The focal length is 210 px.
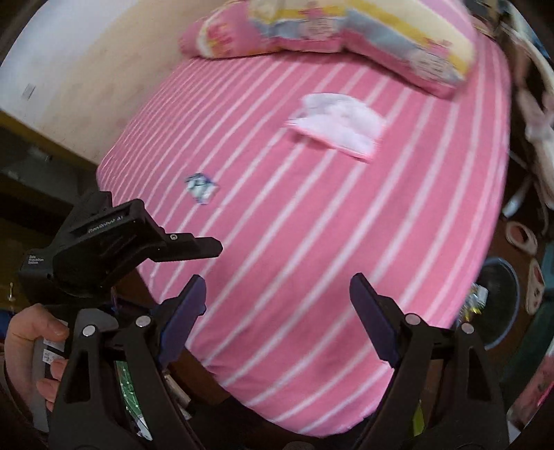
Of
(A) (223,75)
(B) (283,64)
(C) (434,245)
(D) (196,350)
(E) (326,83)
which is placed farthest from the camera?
(A) (223,75)

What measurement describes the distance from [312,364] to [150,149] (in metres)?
0.80

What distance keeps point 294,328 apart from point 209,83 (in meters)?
0.80

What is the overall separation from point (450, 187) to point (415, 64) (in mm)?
274

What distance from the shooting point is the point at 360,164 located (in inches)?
14.35

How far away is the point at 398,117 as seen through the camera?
36.1 cm

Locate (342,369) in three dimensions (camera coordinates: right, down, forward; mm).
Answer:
(107, 243, 281)

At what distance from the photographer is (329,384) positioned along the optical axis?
280mm

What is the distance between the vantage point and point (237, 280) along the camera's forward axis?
0.38m

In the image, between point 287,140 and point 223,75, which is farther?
point 223,75

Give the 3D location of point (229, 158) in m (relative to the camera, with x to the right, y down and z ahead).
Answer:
(-0.112, -0.149, 0.472)

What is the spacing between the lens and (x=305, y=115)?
0.37m

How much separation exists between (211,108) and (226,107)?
0.207 feet

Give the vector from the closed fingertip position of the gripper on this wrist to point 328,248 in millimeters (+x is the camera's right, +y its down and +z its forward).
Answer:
(82, 6, 216)

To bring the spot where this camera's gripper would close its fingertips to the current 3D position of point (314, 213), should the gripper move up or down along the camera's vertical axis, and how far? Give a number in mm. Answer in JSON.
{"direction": "up", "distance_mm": 53}

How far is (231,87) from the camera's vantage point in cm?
56.5

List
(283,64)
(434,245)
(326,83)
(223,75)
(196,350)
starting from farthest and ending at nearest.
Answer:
1. (223,75)
2. (283,64)
3. (326,83)
4. (196,350)
5. (434,245)

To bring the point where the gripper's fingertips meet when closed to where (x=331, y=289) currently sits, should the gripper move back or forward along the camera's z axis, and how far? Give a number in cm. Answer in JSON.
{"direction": "forward", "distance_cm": 19.7}

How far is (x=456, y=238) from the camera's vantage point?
0.881 feet

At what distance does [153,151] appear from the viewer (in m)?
0.62

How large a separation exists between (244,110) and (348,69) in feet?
1.00

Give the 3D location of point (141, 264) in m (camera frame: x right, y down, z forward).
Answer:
(-0.372, 0.114, 0.494)

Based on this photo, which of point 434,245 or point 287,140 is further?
point 287,140

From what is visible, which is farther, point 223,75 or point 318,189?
point 223,75

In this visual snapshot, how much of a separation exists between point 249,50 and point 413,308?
855mm

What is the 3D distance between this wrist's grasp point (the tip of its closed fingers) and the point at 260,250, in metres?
0.26

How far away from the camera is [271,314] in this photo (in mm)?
347
